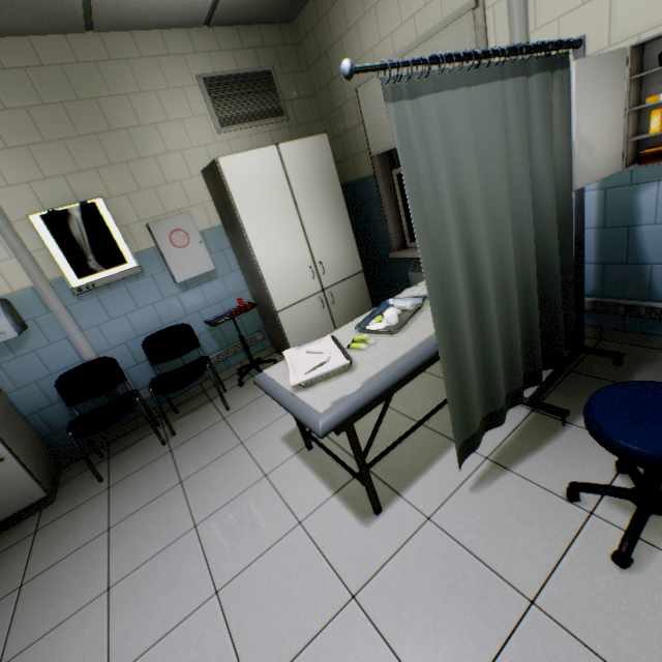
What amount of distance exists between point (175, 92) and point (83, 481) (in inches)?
142

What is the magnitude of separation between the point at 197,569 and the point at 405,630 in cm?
114

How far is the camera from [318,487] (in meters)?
2.05

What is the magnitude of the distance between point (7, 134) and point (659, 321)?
4.92 m

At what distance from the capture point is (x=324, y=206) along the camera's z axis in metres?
3.50

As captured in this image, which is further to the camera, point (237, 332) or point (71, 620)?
point (237, 332)

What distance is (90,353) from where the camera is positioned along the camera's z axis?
3.06 meters

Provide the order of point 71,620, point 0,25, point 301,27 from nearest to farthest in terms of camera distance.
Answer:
1. point 71,620
2. point 0,25
3. point 301,27

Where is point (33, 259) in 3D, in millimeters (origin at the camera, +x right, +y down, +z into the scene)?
(-2455, -593, 2732)

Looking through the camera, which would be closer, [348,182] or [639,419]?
[639,419]

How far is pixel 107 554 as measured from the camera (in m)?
2.06

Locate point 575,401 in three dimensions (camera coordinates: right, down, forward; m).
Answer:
(1.52, 0.44, 2.06)

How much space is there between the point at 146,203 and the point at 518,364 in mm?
3379

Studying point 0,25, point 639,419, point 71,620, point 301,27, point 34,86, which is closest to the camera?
point 639,419

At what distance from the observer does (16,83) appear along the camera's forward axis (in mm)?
2541

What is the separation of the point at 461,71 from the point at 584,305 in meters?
2.03

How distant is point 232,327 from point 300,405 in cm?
243

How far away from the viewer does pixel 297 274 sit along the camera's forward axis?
347cm

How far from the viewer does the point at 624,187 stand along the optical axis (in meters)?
2.04

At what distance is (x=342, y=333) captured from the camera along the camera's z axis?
7.22 feet

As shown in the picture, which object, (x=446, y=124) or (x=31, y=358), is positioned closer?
(x=446, y=124)

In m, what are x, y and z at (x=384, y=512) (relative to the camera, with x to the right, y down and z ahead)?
(0.28, 0.97, 1.77)

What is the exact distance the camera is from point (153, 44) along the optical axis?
2.96m
